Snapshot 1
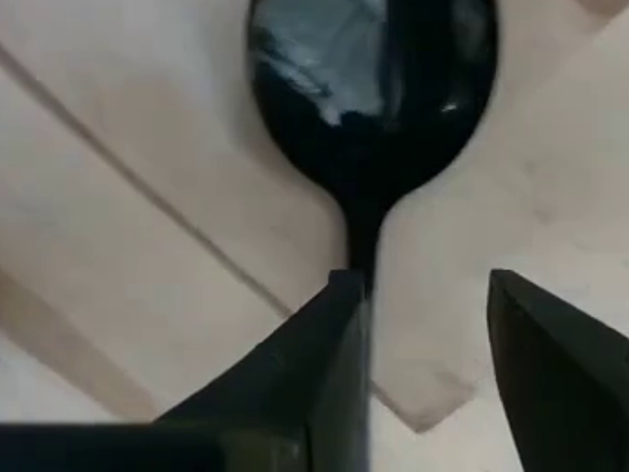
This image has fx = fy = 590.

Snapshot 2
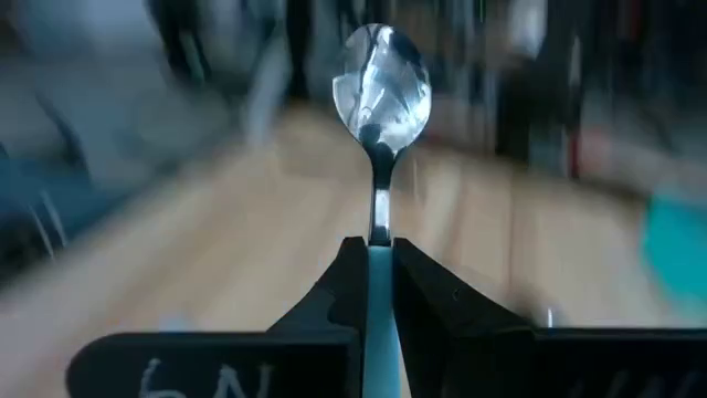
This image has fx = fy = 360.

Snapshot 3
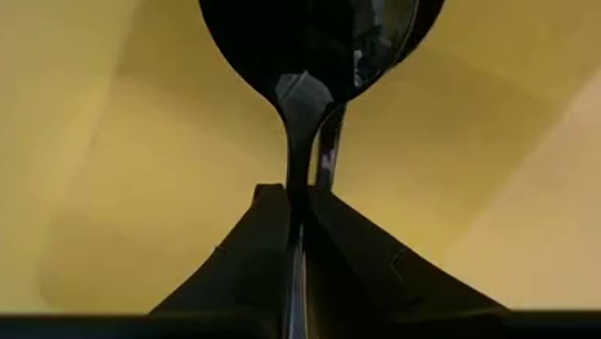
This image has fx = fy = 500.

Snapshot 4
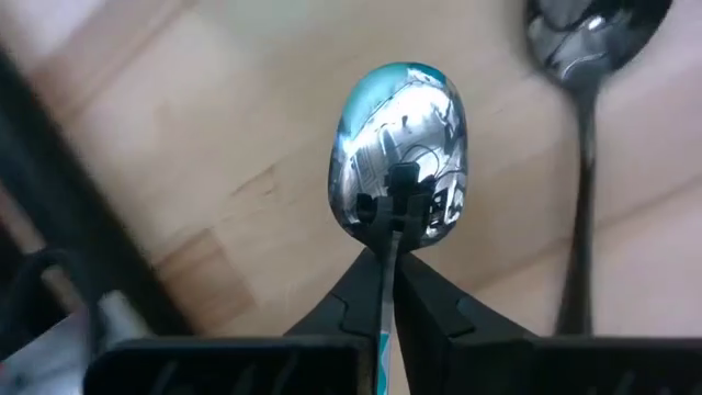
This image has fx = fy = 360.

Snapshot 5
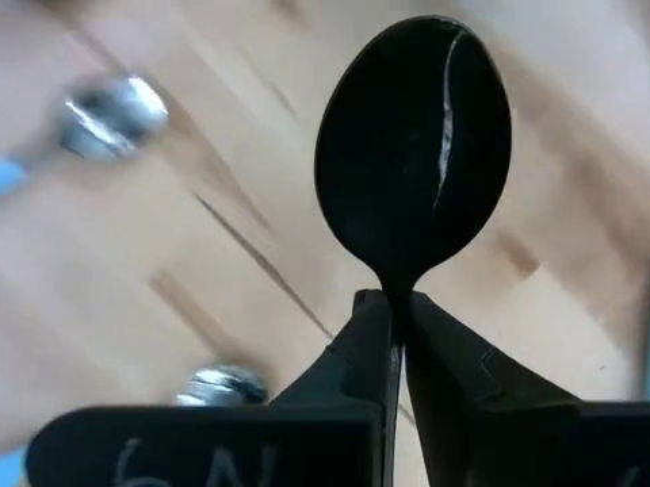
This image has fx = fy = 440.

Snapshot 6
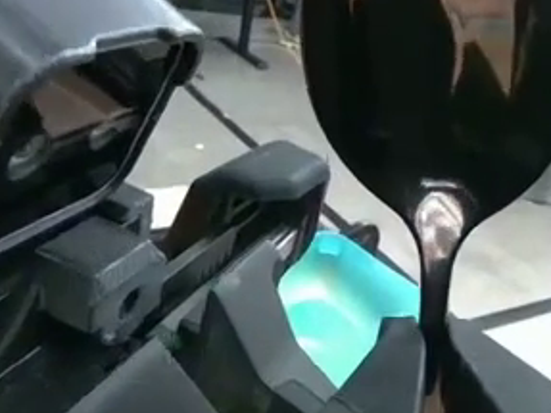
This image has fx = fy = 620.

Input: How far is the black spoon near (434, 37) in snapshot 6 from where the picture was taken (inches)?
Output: around 3.7 inches
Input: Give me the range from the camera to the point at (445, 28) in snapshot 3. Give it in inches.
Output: around 4.8 inches
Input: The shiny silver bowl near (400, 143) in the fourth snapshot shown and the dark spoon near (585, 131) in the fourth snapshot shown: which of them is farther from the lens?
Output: the dark spoon
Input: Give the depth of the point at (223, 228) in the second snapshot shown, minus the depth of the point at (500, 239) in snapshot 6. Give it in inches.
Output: -90.9 inches
